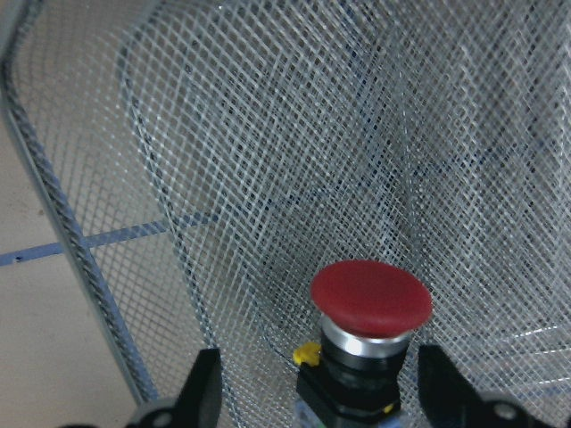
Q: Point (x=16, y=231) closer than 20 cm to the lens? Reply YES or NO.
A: NO.
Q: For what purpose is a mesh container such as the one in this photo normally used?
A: Holding or storing items
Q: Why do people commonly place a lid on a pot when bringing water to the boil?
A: A lid traps heat and steam, so the water boils more quickly.
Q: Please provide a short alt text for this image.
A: A red-topped object with a black body sits inside a metal mesh container, with dark gripper fingers at the bottom edge.
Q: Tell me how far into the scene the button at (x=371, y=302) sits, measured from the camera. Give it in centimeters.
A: It's roughly 19.0 cm from the lens.
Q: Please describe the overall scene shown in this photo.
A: The view looks down into a silvery metal mesh container resting on a pale, tiled-looking surface with dark lines. Inside it is an object with a rounded red top, a silver collar and a black body, with small areas of yellow and blue near it. Dark gripper fingers are visible at the lower edge of the image.
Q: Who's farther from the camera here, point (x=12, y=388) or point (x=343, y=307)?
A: Point (x=12, y=388).
